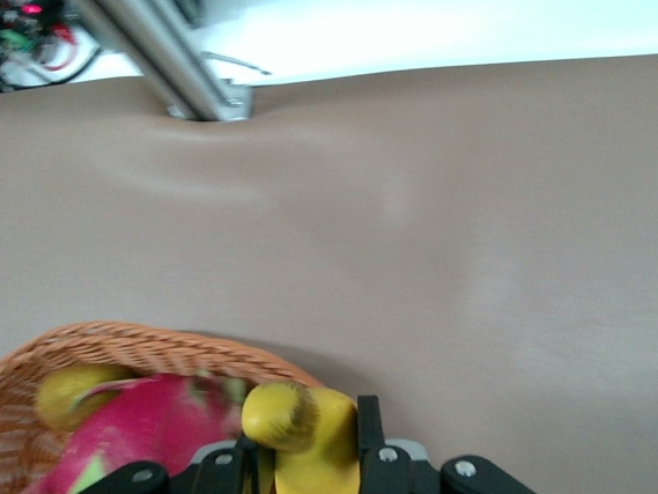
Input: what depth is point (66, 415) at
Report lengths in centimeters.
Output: 32.1 cm
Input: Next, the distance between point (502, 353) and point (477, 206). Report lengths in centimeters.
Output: 12.2 cm
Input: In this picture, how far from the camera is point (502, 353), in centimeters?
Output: 34.2 cm
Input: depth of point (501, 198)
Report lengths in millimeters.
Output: 371 mm
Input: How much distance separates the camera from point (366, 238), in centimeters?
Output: 38.4 cm
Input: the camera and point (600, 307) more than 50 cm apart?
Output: No
